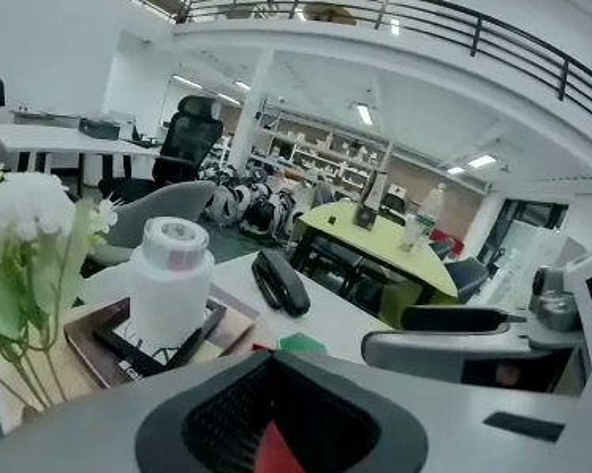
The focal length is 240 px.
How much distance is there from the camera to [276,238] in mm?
2588

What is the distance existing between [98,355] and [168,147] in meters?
1.645

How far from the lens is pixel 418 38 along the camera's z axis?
221.5cm

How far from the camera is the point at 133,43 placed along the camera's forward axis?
278.1cm

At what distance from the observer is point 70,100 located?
1494 millimetres

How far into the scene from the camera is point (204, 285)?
9.66 inches

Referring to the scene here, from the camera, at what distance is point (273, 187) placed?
3.337 m

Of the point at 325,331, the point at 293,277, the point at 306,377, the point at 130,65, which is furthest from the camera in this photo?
the point at 130,65

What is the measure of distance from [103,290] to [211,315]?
0.472 ft

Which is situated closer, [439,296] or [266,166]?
[439,296]

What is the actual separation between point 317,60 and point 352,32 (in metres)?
0.700

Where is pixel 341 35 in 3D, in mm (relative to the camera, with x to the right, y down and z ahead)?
(620, -2482, 2449)

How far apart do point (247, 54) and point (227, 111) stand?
1.633 meters

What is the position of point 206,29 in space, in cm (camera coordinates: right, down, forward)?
(-134.7, -336.4, 294.5)

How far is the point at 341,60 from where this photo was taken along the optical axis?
2766 millimetres

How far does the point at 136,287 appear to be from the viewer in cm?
20.2

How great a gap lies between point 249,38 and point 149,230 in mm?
3992

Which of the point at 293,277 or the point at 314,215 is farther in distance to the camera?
the point at 314,215

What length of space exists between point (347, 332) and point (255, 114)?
3.359 meters

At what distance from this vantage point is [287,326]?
1.369 feet

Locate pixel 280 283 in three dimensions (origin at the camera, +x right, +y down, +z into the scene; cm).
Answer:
(-2.9, 9.5, 47.1)

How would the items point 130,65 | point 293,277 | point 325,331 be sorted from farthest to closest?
point 130,65, point 293,277, point 325,331

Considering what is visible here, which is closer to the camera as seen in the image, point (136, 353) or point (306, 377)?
point (306, 377)
